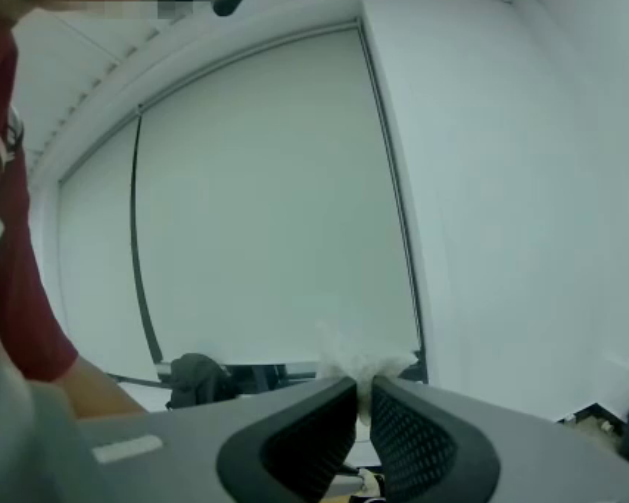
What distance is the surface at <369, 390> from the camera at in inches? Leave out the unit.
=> 3.7
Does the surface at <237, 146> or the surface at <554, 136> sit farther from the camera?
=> surface at <237, 146>
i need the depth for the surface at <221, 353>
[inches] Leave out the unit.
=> 47.3
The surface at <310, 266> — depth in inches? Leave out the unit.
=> 41.9
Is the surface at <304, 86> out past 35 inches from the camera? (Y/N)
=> Y.
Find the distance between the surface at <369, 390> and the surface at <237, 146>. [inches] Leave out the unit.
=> 54.1
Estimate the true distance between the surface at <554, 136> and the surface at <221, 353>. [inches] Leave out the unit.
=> 80.8
